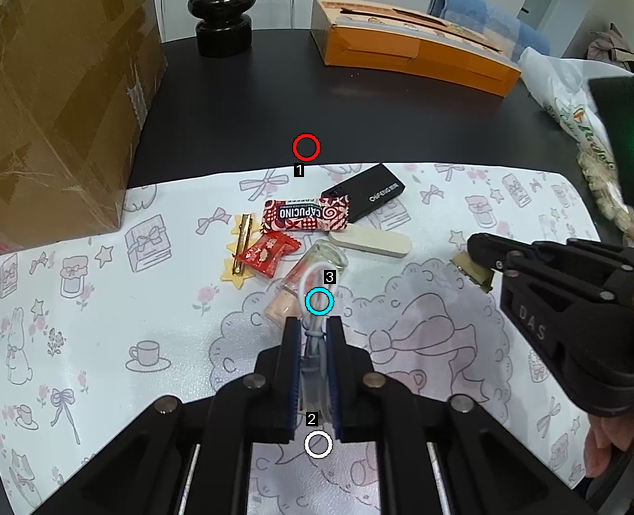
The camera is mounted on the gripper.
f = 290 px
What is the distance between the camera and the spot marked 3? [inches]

4.9in

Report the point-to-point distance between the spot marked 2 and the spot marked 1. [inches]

9.1in

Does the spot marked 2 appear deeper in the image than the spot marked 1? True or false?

false

